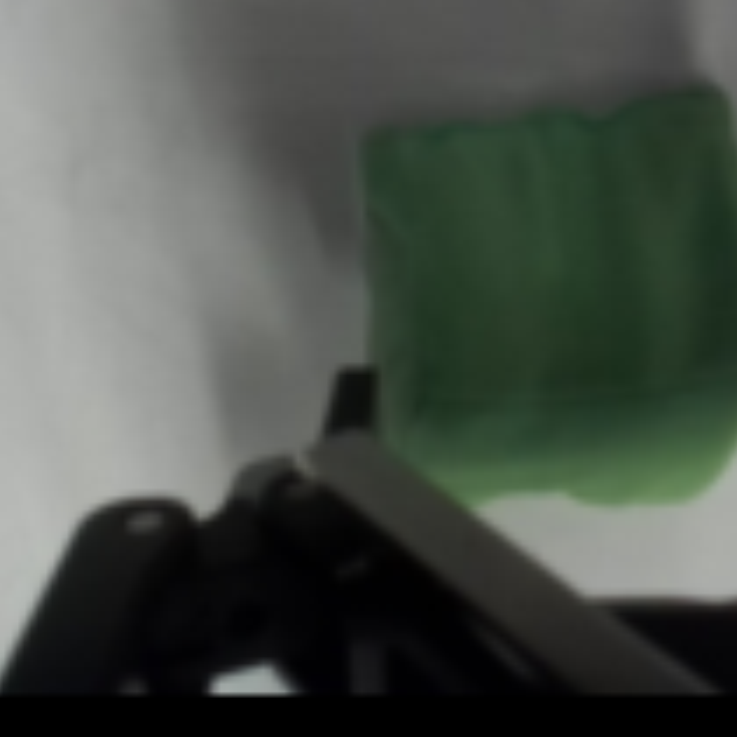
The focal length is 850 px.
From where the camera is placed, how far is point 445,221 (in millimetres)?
167

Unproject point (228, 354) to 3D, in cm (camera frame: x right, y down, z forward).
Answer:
(-3.3, -0.4, 20.7)

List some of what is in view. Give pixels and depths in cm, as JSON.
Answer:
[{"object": "green triangle", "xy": [572, 298], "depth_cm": 16.0}]

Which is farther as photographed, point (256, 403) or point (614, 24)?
point (256, 403)

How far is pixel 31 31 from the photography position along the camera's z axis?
178 mm

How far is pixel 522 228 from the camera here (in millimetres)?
164

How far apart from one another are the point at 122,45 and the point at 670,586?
0.622ft

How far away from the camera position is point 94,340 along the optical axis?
0.679 feet

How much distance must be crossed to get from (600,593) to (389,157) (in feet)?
0.430

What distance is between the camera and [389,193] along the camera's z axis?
171mm

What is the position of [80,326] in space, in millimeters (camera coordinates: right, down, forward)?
(-67, -10, 206)

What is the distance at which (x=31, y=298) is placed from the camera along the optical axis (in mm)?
203

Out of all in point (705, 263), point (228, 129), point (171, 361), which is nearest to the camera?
point (705, 263)

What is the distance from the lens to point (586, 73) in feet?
0.576

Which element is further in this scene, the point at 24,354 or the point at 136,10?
the point at 24,354

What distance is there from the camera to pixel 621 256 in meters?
0.161

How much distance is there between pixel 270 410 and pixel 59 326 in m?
0.053

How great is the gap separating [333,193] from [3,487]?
11.3 cm
